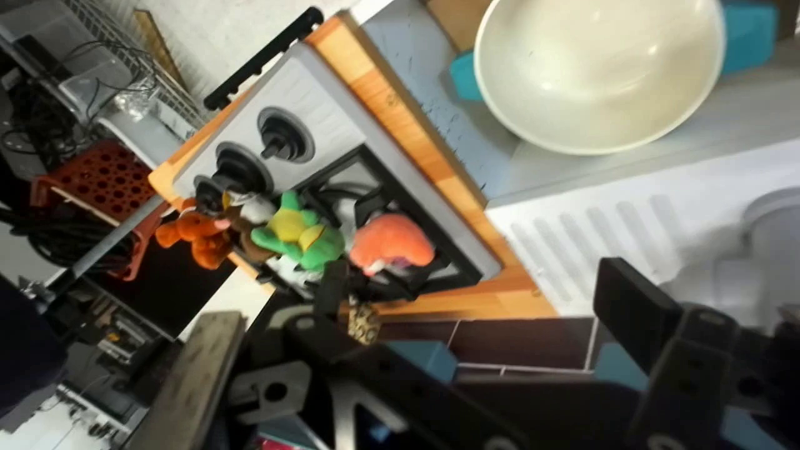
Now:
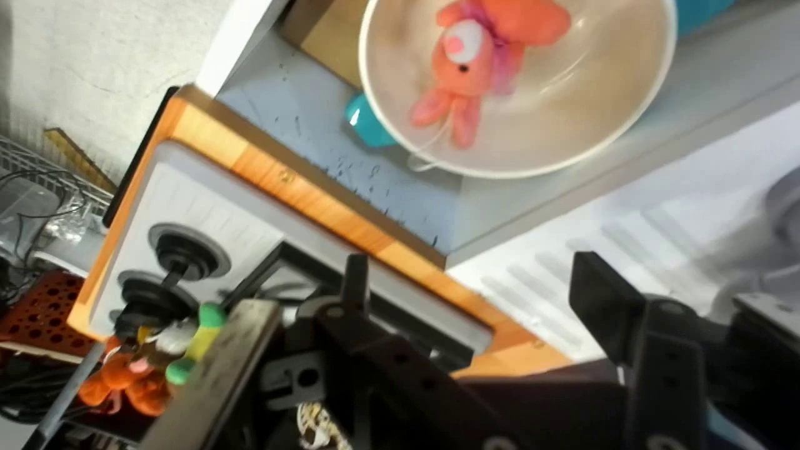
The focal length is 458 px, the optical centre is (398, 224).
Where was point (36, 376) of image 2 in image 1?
[76, 225]
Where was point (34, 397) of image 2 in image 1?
[68, 243]
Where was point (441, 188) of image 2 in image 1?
[499, 148]
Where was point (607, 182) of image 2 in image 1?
[632, 170]
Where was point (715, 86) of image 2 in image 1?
[733, 120]
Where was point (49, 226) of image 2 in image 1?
[117, 98]
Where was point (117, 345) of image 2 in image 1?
[193, 205]
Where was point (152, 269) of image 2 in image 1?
[250, 143]
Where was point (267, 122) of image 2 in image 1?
[390, 55]
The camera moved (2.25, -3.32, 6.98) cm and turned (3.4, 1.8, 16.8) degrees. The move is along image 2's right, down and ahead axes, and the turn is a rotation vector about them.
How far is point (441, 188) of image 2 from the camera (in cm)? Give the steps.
In image 1: (499, 148)
Lens distortion: small
Corrected for the turn = (499, 148) rotated by (-3.4, -1.8, -16.8) degrees = (461, 152)
Shift in y = 152 − 188 = -36 px
Pixels from centre = 152 − 224 = -72 px
Depth = (focal length × move down − pixels from centre × move ahead) ÷ shift = (458 × (-3.32) − (-72) × 6.98) ÷ (-36) = (-1520.56 − (-502.56)) ÷ (-36) = -1018 ÷ (-36) = 28.3 cm
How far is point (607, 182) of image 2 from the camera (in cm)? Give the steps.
In image 1: (632, 170)
Lens distortion: small
Corrected for the turn = (632, 170) rotated by (-3.4, -1.8, -16.8) degrees = (591, 136)
Shift in y = 136 − 182 = -46 px
Pixels from centre = 136 − 224 = -88 px
Depth = (focal length × move down − pixels from centre × move ahead) ÷ shift = (458 × (-3.32) − (-88) × 6.98) ÷ (-46) = (-1520.56 − (-614.24)) ÷ (-46) = -906.32 ÷ (-46) = 19.7 cm
